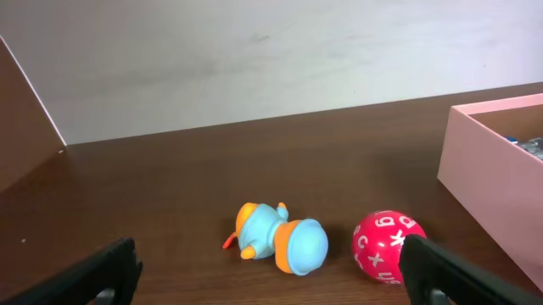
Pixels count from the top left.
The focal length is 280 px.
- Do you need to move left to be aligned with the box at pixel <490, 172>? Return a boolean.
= false
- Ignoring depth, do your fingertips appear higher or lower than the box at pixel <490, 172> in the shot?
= lower
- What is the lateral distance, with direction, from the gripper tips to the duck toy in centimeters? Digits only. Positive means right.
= 2.1
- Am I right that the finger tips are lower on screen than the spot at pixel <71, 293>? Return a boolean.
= false
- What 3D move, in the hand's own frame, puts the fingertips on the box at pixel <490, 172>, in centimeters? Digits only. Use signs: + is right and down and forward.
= 20.9, 5.9, 15.6
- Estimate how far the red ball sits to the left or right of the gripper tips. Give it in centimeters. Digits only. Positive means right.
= 9.3
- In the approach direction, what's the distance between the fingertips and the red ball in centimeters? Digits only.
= 10.9
